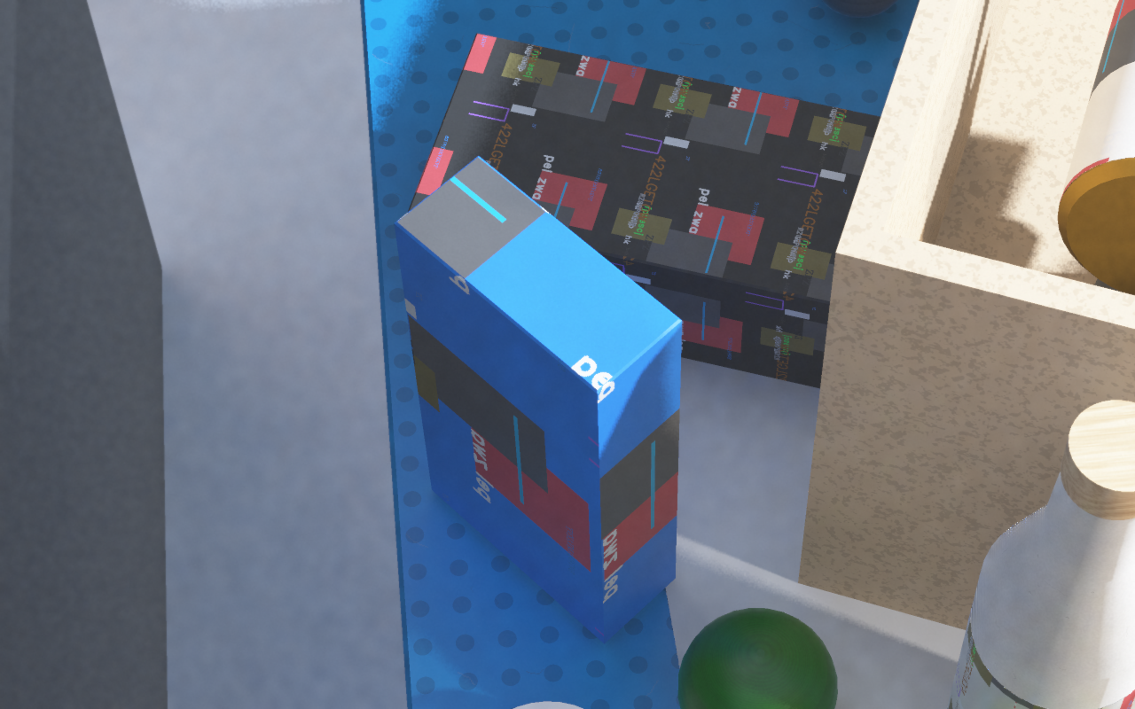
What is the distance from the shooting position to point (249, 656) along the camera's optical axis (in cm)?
169.2

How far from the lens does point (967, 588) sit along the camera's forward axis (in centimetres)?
92.5

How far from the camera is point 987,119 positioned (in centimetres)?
107.4

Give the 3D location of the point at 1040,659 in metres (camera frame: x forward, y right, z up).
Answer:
(0.789, 0.146, -0.094)

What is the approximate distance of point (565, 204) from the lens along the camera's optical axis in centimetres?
98.4

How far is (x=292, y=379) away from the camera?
1806 mm

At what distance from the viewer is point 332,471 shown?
1.765 metres

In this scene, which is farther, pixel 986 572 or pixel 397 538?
pixel 397 538

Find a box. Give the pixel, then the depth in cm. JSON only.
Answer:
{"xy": [544, 395], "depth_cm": 83.5}

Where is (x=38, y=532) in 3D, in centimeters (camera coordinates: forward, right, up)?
(127.1, -26.2, -8.8)

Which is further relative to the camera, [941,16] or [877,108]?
[877,108]

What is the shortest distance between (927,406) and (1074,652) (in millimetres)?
97

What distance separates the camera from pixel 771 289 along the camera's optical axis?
96.1cm

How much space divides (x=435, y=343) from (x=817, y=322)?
0.166m

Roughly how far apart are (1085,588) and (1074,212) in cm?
18.0

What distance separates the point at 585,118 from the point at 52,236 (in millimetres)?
486

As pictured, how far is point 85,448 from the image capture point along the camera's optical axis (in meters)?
1.440

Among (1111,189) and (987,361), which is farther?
(1111,189)
